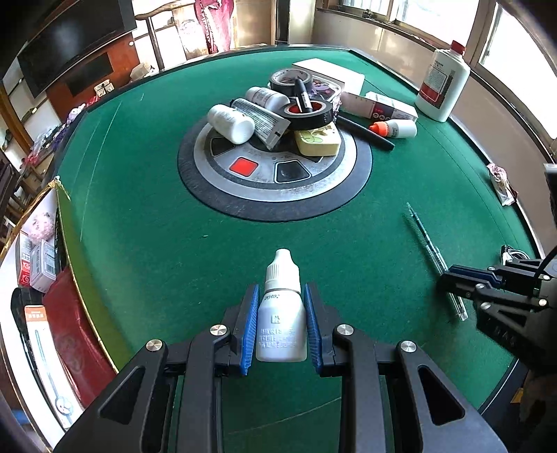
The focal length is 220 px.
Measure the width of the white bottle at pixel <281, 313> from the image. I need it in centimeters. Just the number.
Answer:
2
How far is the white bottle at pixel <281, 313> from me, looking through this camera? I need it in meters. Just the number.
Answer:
0.10
